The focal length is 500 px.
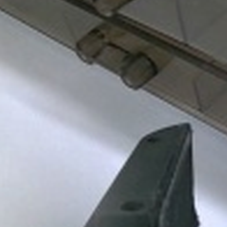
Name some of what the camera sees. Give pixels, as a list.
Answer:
- small clear handle (121, 56)

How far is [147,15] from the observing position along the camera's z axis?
0.169 metres

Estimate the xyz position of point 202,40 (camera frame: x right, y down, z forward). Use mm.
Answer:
(27, -22, 153)

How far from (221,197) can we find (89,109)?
6.9 centimetres

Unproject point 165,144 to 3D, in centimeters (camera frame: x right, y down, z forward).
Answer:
(1.0, 0.6, 9.5)

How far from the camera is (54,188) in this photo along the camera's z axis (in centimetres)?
19.0

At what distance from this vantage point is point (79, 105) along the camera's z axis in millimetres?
213

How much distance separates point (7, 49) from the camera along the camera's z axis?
24.9cm

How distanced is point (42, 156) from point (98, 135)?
21 mm

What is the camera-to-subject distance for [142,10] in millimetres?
168

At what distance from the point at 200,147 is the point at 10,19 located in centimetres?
12.6

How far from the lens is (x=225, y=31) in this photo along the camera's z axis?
0.141 metres

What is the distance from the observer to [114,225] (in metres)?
0.074

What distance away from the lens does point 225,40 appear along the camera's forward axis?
144mm

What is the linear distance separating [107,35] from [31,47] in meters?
0.058
